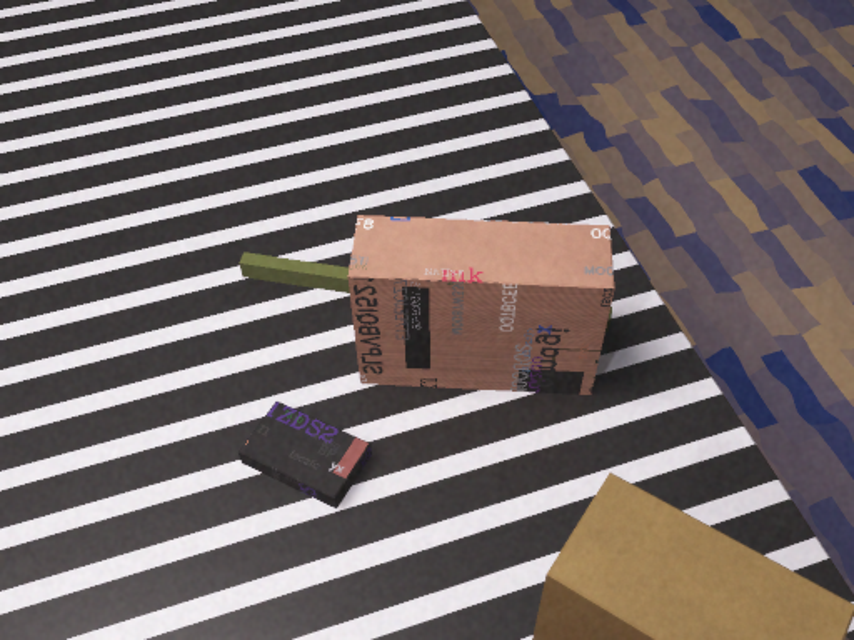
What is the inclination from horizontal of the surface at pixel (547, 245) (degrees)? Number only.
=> 0
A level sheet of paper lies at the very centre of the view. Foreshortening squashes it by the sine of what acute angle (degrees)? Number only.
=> 51
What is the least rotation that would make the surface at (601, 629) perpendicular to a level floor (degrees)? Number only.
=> 0
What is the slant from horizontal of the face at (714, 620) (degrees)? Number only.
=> 0
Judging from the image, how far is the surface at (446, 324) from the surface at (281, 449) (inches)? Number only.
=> 5
